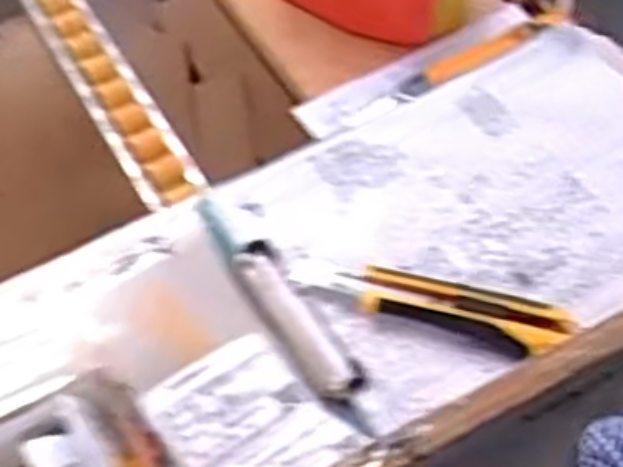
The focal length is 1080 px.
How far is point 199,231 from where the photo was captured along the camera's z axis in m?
0.650

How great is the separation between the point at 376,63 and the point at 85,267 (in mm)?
323

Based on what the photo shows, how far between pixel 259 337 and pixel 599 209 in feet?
0.758

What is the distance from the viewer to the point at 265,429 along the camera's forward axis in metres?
0.609

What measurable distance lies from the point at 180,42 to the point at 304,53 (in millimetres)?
688

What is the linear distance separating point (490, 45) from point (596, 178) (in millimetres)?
171

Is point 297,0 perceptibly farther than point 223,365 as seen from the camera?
Yes

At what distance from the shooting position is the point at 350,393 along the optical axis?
2.021 feet

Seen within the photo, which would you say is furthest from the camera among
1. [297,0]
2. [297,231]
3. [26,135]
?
[26,135]

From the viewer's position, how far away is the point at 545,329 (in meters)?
0.622

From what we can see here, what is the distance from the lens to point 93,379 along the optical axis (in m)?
0.552

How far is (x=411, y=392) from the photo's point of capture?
2.021 ft

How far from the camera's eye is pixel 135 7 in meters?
1.510

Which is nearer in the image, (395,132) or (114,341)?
(114,341)

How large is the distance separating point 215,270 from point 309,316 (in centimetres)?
6.2

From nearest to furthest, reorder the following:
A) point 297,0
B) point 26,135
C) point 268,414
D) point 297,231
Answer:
point 268,414
point 297,231
point 297,0
point 26,135

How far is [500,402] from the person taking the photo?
552mm

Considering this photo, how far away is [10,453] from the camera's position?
0.556 metres

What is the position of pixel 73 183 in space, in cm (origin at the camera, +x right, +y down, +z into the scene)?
(-36.0, -7.5, 161.1)

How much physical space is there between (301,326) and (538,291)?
144 millimetres

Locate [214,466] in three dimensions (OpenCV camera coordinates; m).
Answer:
(-0.054, 0.128, 0.595)

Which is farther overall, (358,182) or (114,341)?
(358,182)

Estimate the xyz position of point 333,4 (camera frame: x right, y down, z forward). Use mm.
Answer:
(17, -186, 873)
